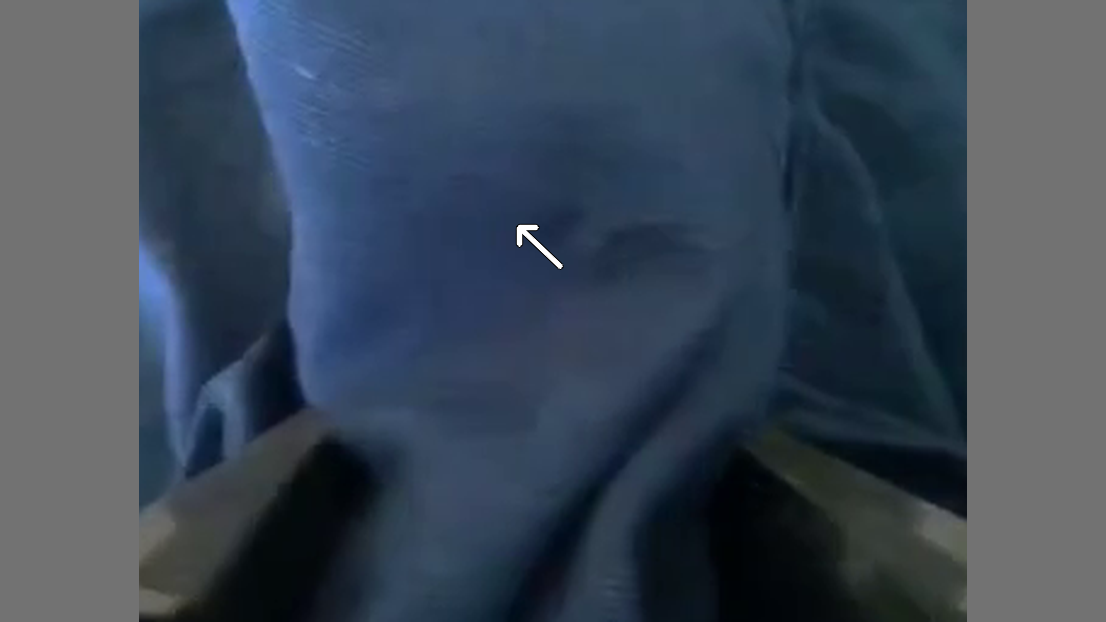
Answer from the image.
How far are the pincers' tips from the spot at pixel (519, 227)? 3.3 centimeters
